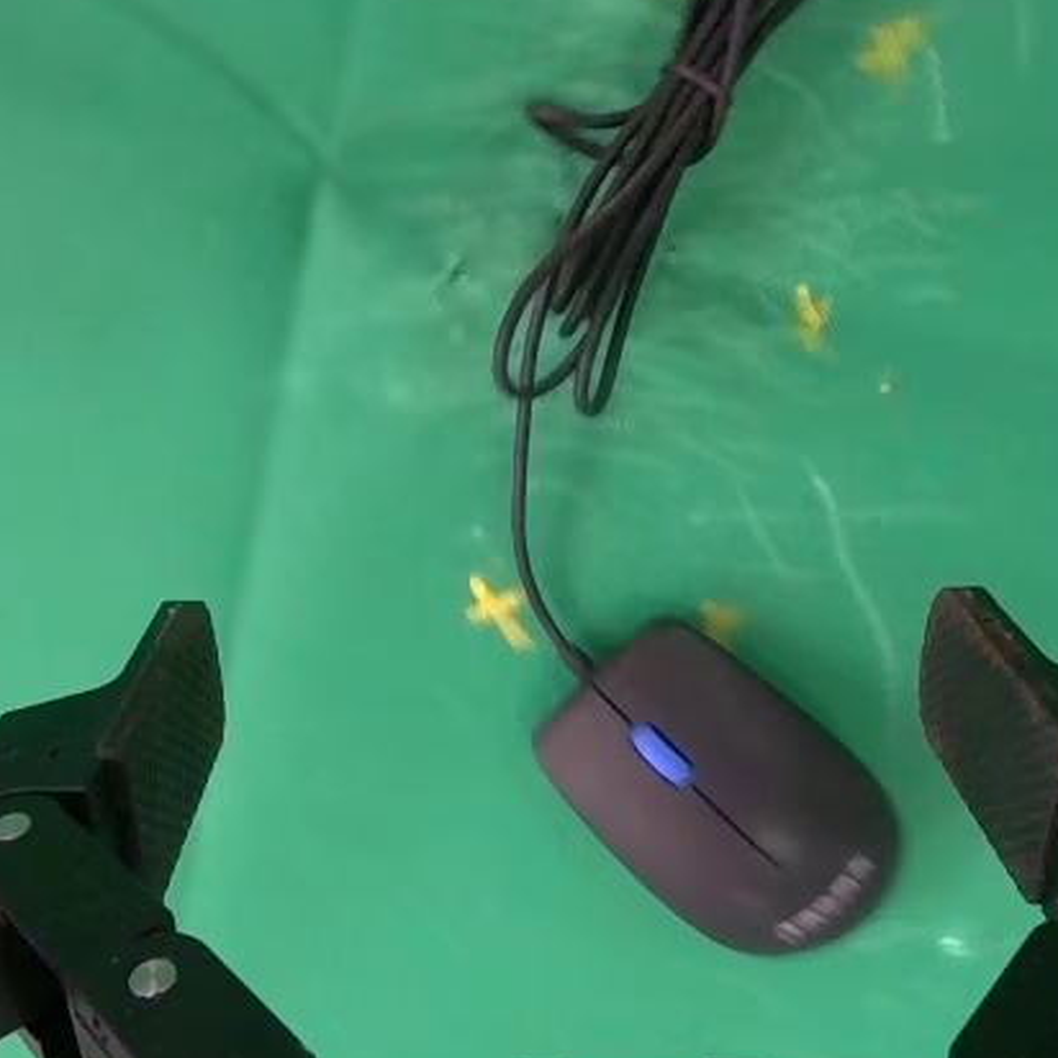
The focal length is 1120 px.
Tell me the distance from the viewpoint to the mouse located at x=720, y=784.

~28.2 cm

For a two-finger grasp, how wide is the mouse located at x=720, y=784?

~6.1 cm

